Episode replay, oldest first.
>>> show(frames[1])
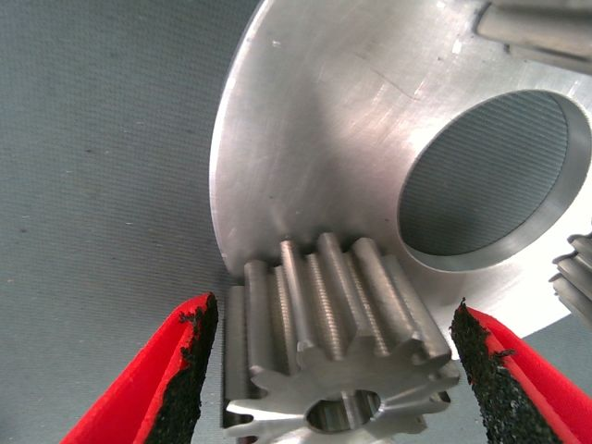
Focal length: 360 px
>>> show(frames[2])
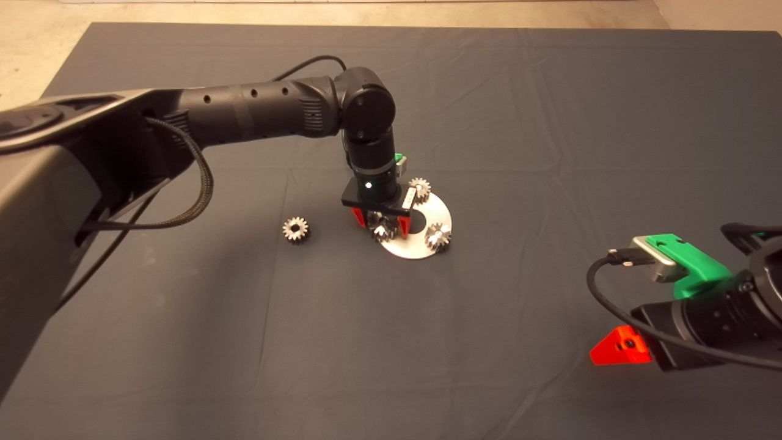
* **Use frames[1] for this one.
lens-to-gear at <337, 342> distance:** 7.0 centimetres
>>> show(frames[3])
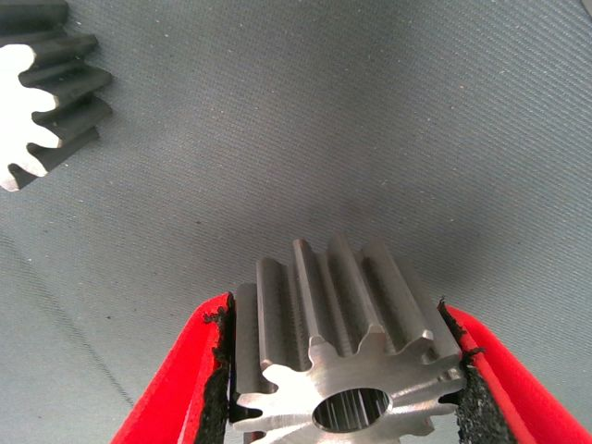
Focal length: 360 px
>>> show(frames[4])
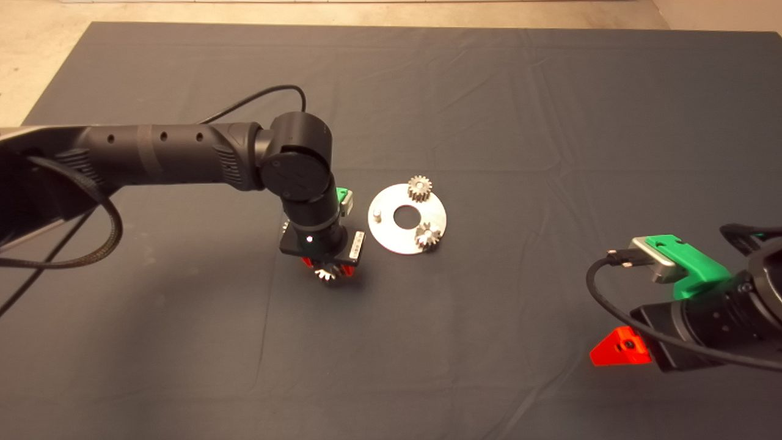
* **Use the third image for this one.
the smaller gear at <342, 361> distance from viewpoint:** 6.7 centimetres
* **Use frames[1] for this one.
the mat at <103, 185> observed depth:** 7.8 centimetres
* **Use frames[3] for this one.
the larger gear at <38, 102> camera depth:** 6.5 centimetres
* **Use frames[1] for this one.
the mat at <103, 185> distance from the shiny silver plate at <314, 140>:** 4.7 centimetres
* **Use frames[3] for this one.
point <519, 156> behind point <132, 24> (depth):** 2.5 centimetres
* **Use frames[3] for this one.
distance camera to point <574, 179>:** 11.4 centimetres
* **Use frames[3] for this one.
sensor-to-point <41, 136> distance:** 6.8 centimetres
